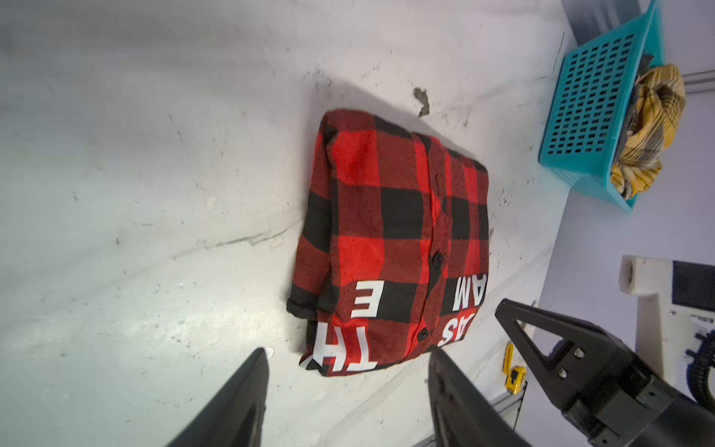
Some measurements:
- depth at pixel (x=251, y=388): 7.8 centimetres
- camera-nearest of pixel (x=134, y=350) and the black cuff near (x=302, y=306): pixel (x=134, y=350)
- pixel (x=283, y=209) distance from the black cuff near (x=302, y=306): 7.8 centimetres
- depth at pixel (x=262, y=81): 17.5 centimetres
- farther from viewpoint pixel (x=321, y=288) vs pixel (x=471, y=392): pixel (x=321, y=288)
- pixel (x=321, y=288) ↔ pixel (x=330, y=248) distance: 4.1 centimetres
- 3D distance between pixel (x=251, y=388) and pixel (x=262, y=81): 17.4 centimetres
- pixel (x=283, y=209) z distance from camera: 20.1 centimetres
